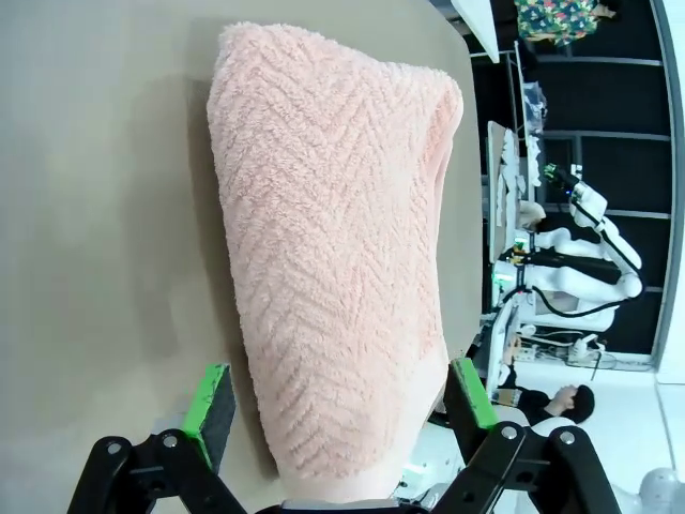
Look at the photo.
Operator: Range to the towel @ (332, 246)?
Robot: 165 millimeters.
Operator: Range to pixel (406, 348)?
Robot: 242 millimeters.
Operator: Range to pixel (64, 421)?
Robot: 115 millimeters.
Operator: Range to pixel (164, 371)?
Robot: 159 millimeters.
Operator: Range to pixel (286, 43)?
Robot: 142 millimeters.
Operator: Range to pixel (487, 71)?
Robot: 3201 millimeters.
